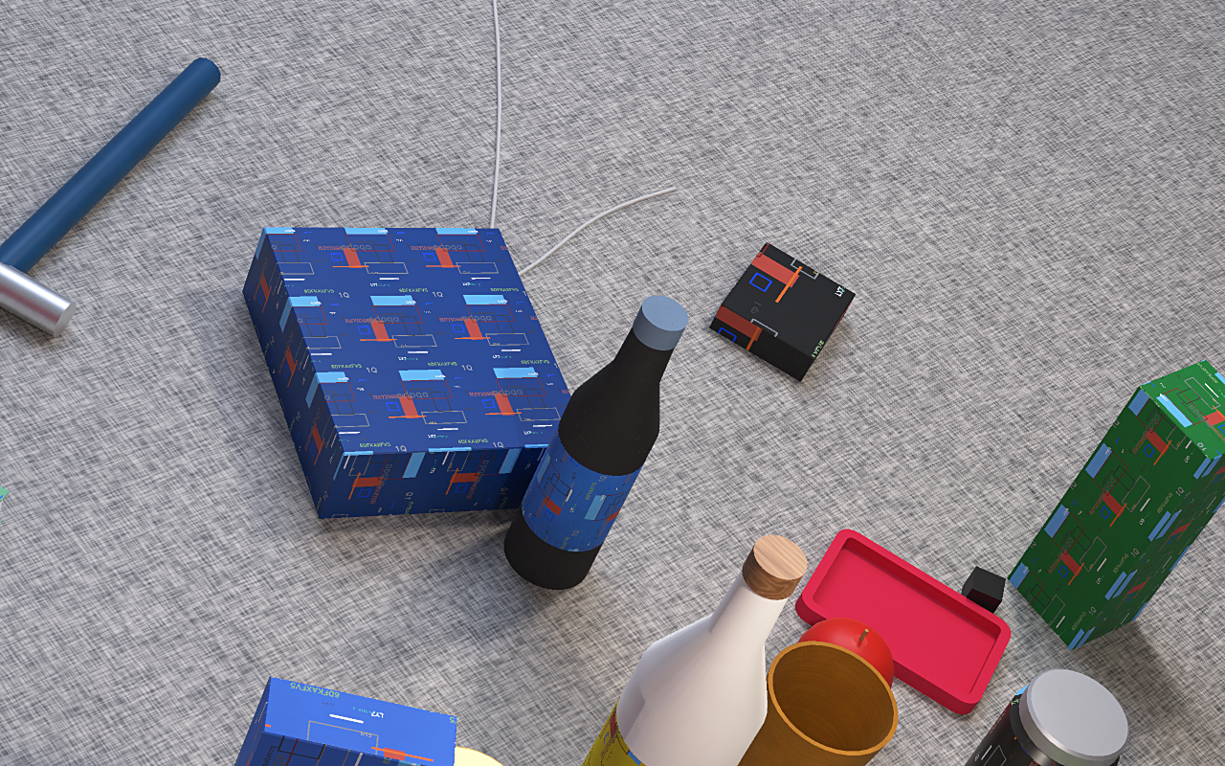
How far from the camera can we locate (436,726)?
1.323 meters

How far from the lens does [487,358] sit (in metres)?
1.712

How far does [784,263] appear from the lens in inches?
76.84

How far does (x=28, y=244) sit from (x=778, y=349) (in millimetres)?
552

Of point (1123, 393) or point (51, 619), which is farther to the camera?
point (1123, 393)

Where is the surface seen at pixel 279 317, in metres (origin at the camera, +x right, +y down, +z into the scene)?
(-0.222, -0.044, 1.705)

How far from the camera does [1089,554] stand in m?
1.764

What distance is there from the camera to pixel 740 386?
187.7cm

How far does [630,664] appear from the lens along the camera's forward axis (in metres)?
1.653

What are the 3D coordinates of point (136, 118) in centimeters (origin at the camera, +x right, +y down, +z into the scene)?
(-34.0, -18.9, 182.4)

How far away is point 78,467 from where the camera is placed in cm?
161.2

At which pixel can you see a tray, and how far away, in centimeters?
(909, 619), 176.3 centimeters

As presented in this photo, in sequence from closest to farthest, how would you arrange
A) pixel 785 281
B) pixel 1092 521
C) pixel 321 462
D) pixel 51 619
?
pixel 51 619
pixel 321 462
pixel 1092 521
pixel 785 281

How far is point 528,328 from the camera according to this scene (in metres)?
1.746

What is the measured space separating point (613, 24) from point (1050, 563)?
63.0cm

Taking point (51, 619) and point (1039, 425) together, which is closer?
point (51, 619)

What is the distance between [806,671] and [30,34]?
759 millimetres

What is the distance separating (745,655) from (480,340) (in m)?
0.432
